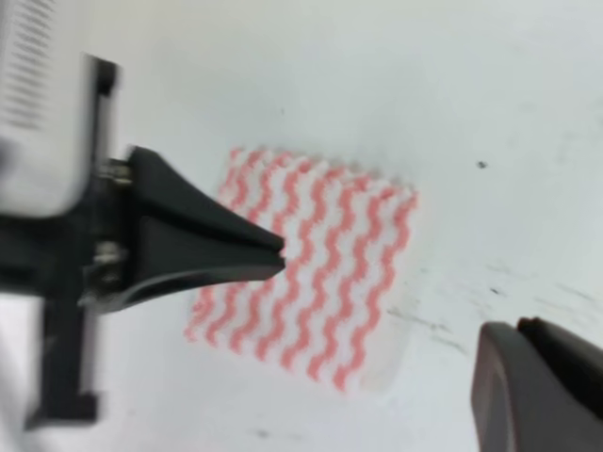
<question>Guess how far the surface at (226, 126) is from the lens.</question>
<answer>approx. 31.1 cm</answer>
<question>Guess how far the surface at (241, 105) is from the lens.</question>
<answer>approx. 30.9 cm</answer>
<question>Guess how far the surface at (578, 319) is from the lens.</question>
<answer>approx. 27.8 cm</answer>
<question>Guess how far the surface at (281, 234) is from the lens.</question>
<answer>approx. 29.7 cm</answer>
